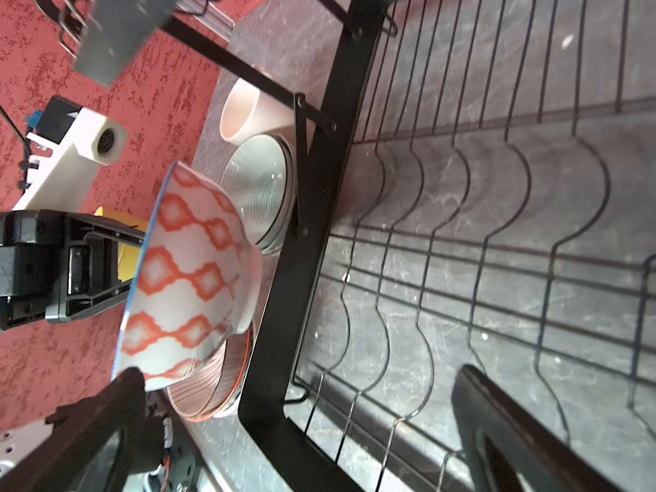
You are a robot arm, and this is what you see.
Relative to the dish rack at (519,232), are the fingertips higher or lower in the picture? Lower
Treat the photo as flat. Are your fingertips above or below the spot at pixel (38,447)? Above
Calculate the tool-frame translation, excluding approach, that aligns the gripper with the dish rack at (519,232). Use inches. Right: 5.9 in, down: 0.9 in
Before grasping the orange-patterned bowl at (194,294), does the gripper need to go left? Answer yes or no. Yes
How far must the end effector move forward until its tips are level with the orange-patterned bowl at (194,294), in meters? 0.045 m
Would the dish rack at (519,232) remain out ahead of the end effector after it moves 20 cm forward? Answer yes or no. No
